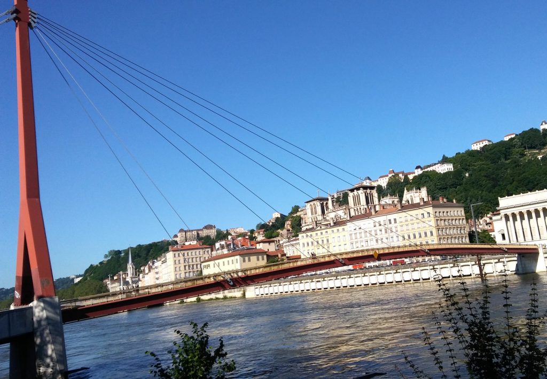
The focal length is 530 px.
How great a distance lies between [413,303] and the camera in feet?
145

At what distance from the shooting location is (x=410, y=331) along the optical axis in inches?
1123

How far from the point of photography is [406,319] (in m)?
33.9

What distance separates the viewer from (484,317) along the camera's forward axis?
30.0 feet

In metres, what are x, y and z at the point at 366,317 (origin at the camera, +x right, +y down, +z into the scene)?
(6.79, 9.39, 38.75)

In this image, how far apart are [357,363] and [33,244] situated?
527 inches

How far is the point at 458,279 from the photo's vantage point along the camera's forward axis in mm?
69250

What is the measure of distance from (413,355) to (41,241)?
49.6 ft

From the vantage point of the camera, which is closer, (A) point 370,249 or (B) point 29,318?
(B) point 29,318

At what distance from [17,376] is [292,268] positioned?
772 inches

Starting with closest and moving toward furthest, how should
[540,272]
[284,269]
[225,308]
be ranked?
[284,269] → [540,272] → [225,308]

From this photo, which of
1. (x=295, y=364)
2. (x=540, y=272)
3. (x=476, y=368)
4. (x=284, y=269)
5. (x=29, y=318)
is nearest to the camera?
(x=476, y=368)

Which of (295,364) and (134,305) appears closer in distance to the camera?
(295,364)

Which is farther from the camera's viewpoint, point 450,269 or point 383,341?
point 450,269

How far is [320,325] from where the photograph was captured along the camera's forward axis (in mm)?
37750

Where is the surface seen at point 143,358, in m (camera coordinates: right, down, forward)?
(-7.80, 10.16, 31.83)

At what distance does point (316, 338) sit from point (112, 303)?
39.1 feet

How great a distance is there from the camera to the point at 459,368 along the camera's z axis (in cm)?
1814

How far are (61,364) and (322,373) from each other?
377 inches

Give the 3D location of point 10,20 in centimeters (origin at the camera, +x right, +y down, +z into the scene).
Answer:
(-1088, -702, 2192)

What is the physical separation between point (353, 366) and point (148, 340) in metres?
25.9

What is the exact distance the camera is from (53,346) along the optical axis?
744 inches

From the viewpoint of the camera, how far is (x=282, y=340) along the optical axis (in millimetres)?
32031
